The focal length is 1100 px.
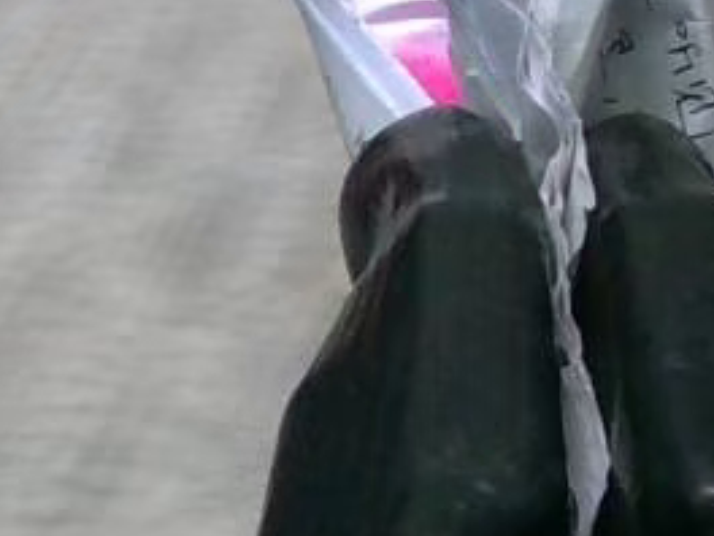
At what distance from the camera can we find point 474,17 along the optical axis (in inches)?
4.14

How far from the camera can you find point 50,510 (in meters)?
0.509

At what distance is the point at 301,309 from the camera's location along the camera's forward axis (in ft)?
1.929

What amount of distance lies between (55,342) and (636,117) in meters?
0.505

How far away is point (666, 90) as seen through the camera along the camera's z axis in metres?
0.111

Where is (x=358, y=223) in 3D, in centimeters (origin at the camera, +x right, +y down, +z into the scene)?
(0.0, -0.4, 9.0)

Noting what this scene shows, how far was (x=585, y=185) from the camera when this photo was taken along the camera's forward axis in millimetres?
86

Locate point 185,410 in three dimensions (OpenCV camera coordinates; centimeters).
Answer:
(-8.0, 6.5, 54.5)

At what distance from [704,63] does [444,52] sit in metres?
0.027

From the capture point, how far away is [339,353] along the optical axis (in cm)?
6.8

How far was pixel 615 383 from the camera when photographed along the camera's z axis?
6.7cm

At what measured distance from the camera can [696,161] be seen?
0.287 ft

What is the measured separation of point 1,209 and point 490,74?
0.563 meters

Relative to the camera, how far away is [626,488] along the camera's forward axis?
2.51 inches

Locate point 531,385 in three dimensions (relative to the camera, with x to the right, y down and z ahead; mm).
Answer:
(10, 7, 63)
